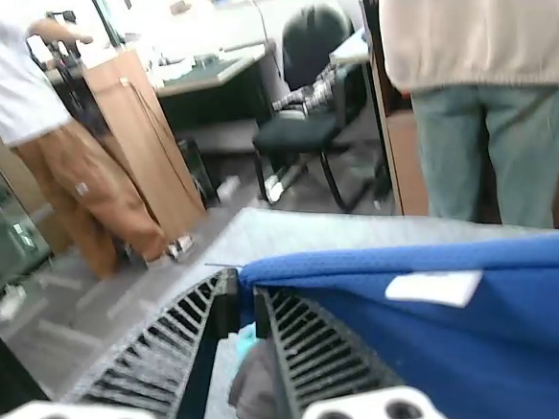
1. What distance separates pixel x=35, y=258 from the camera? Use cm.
247
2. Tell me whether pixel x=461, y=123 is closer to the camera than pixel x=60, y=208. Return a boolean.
True
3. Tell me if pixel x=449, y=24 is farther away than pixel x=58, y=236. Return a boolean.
False
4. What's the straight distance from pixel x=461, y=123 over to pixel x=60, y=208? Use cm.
162
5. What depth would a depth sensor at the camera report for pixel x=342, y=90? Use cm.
183
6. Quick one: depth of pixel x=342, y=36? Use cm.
197
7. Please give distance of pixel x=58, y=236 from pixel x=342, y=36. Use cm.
179
